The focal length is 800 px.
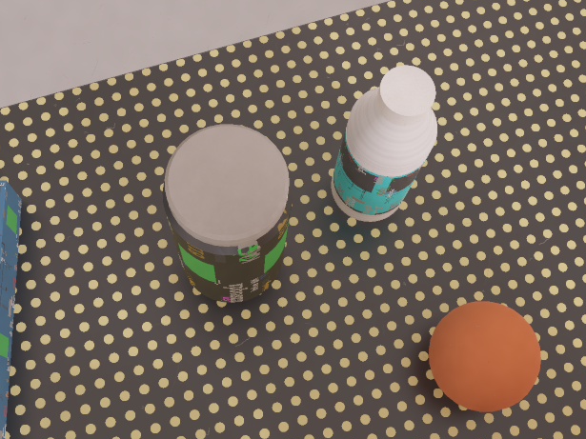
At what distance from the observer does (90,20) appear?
1.53 meters

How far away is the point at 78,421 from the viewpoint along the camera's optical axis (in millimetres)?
510

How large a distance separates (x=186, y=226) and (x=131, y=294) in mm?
151

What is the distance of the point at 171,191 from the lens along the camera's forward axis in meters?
0.41

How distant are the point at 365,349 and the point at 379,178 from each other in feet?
0.40

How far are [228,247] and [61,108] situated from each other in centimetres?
22.6

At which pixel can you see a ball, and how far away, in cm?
(484, 356), 46.9 cm

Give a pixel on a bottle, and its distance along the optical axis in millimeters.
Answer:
(385, 145), 452 millimeters

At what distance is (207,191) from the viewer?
0.41 metres

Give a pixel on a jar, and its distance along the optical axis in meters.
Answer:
(229, 210), 0.406 meters

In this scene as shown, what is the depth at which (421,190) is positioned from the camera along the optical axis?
0.57 meters

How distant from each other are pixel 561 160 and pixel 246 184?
28.1 centimetres

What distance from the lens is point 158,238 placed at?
1.803 feet

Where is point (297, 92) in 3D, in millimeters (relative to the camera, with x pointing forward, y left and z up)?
(589, -3, 93)

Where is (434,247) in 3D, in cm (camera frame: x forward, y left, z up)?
(55.8, -9.9, -1.9)

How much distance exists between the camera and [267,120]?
581mm

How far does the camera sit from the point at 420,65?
602 millimetres
